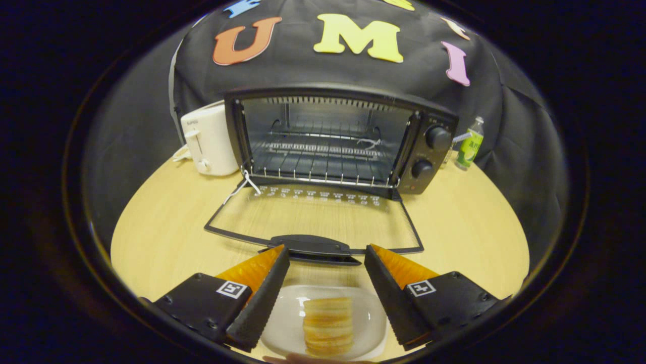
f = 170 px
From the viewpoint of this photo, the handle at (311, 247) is 14.8 cm away.
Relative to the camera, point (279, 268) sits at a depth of 11.0 cm.
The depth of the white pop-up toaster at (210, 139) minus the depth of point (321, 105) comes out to -13.8 cm.
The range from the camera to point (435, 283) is 6.1 cm.
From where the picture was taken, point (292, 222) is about 21.7 cm away.
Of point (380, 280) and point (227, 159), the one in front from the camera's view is point (380, 280).
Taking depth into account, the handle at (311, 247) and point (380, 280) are 7.5 cm apart.
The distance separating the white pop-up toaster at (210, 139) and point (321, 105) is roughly 26.3 cm.
